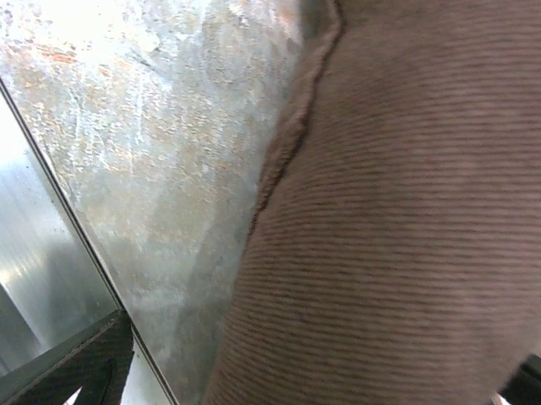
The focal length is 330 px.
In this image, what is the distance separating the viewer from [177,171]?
0.092 metres

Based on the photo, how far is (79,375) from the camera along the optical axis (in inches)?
2.74

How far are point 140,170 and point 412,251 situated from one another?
0.068 m

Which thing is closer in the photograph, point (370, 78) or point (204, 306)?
point (370, 78)

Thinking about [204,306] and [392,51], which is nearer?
[392,51]

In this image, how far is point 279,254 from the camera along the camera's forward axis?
0.244 ft

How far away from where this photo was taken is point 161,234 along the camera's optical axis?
0.300ft

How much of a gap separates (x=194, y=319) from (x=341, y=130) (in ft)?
0.225

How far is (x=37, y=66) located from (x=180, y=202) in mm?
45

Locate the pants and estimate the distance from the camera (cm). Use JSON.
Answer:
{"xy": [407, 237], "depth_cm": 5.9}

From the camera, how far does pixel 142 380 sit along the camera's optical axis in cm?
9.4

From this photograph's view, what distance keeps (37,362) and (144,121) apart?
58 mm

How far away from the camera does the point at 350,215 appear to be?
0.218 feet

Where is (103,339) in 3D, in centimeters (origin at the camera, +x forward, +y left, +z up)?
(7.8, 4.1, -3.2)

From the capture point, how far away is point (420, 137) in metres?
0.063

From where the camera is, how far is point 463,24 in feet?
0.212

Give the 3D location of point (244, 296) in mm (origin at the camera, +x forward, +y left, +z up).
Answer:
(79, 7, -22)
